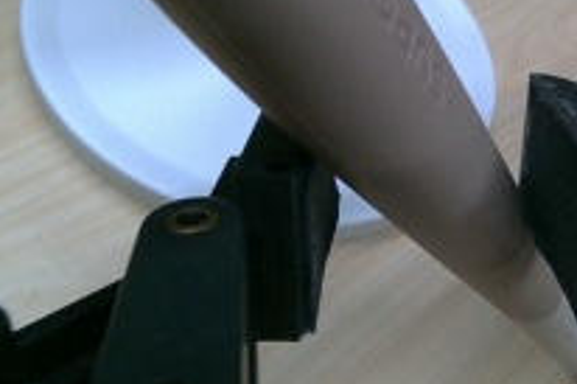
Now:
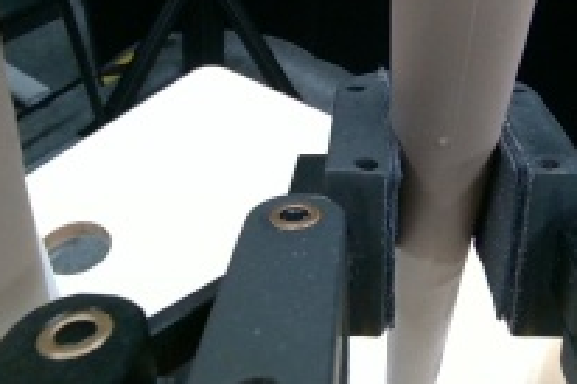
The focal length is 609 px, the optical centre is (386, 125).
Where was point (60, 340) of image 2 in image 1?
on the gripper
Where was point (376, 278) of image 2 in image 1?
on the gripper
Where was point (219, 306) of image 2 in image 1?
on the gripper
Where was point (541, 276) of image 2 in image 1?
on the gripper
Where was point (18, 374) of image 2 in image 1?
on the gripper
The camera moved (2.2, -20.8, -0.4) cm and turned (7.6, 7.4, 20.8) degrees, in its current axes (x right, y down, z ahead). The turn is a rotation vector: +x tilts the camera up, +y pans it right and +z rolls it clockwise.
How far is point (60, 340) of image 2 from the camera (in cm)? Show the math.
Match in image 1: it moves with the camera, so can't triangulate
Depth: about 5.9 cm
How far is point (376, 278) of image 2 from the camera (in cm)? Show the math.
Match in image 1: it moves with the camera, so can't triangulate
Depth: about 8.6 cm
